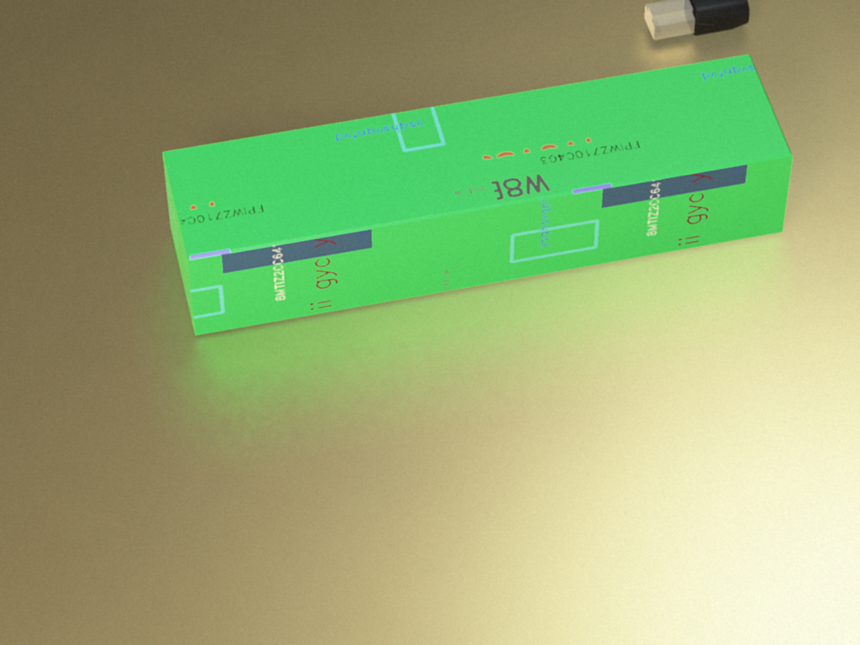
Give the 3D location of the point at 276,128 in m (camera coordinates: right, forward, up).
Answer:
(-0.053, 0.989, 0.066)

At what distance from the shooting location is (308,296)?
0.927m

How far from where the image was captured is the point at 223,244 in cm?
90.4

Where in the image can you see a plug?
(694,17)

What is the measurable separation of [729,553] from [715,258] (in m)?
0.119

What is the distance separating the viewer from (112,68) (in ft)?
3.306

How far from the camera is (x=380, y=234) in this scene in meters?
0.913

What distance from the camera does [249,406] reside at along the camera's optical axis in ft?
2.992

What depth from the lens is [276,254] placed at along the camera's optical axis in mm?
909

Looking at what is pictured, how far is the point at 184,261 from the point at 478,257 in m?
0.095

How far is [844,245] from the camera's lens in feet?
3.131

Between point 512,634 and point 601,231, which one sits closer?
point 512,634

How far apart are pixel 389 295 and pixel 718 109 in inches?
4.86

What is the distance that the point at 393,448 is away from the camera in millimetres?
901

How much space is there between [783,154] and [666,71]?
52 mm

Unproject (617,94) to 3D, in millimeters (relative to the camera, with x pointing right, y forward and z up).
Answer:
(62, 945, 75)

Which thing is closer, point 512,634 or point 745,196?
point 512,634
